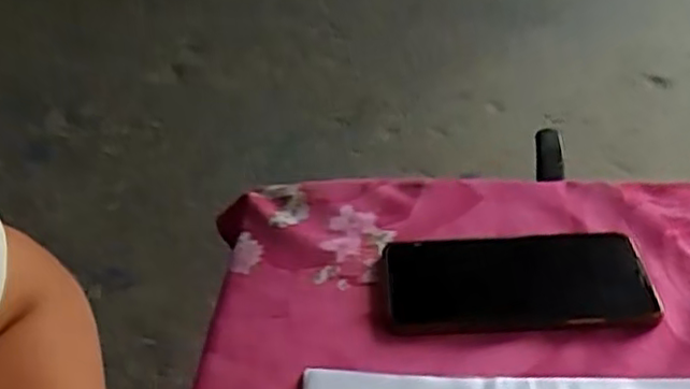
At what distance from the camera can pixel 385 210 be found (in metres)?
0.514

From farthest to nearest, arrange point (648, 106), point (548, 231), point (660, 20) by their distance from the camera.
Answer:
point (660, 20) > point (648, 106) > point (548, 231)

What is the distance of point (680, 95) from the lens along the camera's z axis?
1.568m

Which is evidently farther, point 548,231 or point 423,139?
point 423,139

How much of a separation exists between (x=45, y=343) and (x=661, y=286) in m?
0.352

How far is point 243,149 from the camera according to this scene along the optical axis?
155.1cm

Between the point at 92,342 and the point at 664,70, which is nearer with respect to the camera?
the point at 92,342

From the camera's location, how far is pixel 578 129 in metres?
1.399

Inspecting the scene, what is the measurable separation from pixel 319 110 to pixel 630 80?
68.5cm

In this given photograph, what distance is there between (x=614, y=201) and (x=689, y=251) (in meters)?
0.060

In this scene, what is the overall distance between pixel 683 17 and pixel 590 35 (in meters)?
0.194

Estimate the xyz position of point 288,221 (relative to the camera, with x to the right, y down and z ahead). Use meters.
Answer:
(-0.041, 0.020, 0.519)

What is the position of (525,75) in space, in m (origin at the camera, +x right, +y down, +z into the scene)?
(0.389, -0.257, 1.563)

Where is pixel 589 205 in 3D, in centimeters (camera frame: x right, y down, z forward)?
(17.1, 0.8, 50.6)

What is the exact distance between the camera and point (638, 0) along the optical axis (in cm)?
144.9

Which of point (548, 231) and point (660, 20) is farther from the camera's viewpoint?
point (660, 20)

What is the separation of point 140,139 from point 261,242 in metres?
1.190

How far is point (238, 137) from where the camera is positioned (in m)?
1.580

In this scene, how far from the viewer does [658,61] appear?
5.084 ft

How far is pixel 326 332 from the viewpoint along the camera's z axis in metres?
0.435

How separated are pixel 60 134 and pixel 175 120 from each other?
0.262m

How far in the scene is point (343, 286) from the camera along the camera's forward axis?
0.468 meters

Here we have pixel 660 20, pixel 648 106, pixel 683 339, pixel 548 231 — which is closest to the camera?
pixel 683 339
